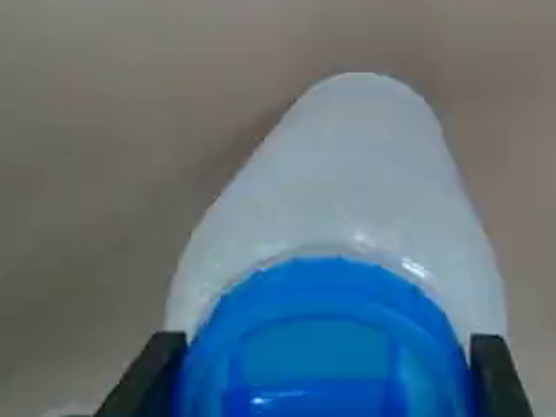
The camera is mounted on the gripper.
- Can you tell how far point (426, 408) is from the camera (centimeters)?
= 13
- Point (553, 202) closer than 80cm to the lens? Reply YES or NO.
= YES
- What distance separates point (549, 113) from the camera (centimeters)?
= 37
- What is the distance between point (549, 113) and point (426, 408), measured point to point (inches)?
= 11
